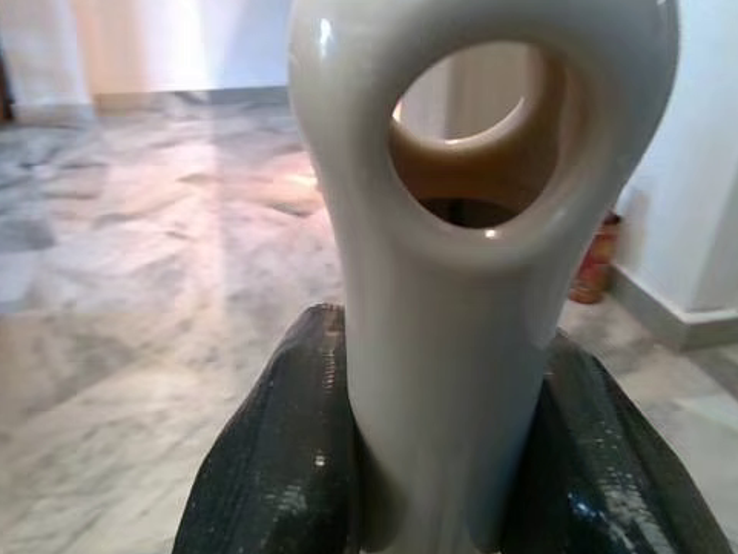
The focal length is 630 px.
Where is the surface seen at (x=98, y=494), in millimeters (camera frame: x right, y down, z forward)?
(-418, 338, 967)

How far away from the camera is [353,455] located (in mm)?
65

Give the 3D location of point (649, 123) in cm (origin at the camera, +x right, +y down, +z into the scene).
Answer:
(3.6, -2.0, 8.0)

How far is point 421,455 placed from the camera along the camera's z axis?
65 millimetres

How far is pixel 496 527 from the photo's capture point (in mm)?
76

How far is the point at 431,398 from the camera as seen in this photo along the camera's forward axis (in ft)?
0.198

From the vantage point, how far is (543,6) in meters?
0.069

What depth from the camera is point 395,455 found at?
0.066 metres

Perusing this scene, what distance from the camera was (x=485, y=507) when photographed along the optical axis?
72mm

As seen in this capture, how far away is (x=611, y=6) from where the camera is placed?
2.77 inches

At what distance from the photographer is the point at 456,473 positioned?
2.61 inches

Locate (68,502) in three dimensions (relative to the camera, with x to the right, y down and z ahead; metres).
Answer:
(-0.460, 0.346, 0.955)
